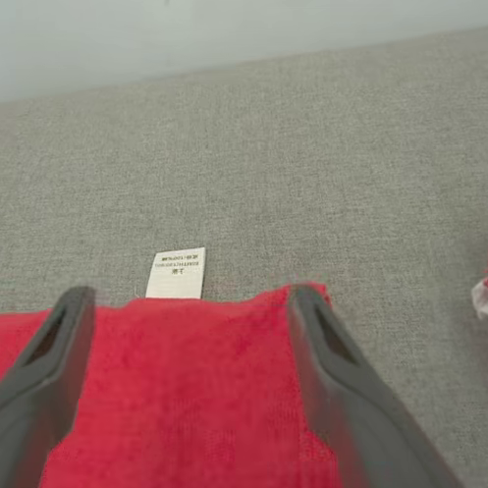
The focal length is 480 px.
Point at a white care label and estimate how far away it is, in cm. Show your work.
Pixel: (176, 282)
Endpoints: (150, 272), (203, 272)
Span in pixels = 203 - 150 = 53 px
True span ~ 2.5 cm
Depth = focal length * true span / span in pixels = 480 * 2.5 / 53 = 22.6 cm
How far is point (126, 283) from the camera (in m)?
0.230
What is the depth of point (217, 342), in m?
0.200
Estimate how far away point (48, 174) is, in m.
0.295
